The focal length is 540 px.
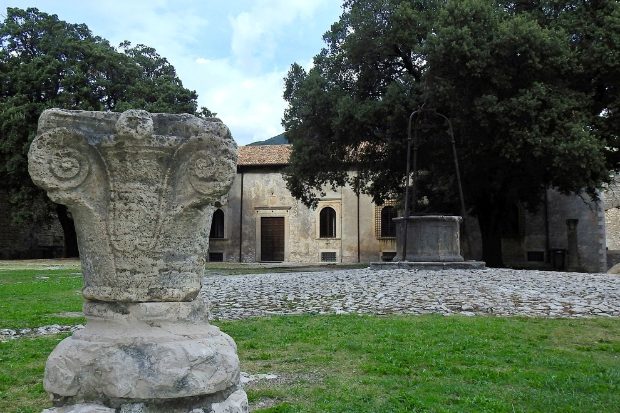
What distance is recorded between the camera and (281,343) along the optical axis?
5418mm

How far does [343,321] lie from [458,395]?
10.6 ft

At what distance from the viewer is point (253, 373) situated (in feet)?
13.9

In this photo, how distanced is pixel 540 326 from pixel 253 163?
79.0 ft

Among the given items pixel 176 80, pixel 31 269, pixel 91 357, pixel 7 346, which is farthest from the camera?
pixel 176 80

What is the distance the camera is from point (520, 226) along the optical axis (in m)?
25.6

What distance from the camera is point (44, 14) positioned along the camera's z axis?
24.6 metres

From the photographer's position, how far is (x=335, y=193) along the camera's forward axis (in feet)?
95.8

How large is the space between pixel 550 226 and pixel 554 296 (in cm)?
1831

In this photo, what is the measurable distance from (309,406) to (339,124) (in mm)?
14320

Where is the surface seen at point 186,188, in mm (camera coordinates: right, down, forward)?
(-588, -85, 2581)

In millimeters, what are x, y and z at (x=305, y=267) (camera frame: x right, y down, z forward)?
(-168, 2200, 19565)

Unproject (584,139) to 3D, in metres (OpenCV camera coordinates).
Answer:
(6.93, -1.70, 13.64)

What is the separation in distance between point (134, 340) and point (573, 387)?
9.81 feet

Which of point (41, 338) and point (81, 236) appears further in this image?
point (41, 338)

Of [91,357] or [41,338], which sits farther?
[41,338]

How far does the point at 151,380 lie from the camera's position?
7.62ft

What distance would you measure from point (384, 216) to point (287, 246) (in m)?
5.51

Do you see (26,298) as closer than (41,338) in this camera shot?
No

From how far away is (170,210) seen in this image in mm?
2570

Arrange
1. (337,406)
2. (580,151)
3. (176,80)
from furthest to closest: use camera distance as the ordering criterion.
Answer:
(176,80), (580,151), (337,406)

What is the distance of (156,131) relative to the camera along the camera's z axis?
8.46 ft

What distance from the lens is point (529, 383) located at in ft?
12.6
